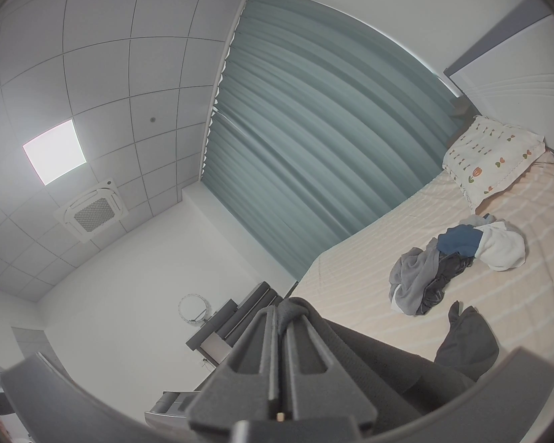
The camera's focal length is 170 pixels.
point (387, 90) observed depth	1.0m
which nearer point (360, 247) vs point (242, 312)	point (360, 247)
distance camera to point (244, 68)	1.6m
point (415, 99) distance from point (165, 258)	4.0m
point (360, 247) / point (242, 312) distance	2.2m
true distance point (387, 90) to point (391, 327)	1.6m
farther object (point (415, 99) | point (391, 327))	point (415, 99)
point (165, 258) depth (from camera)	2.8m
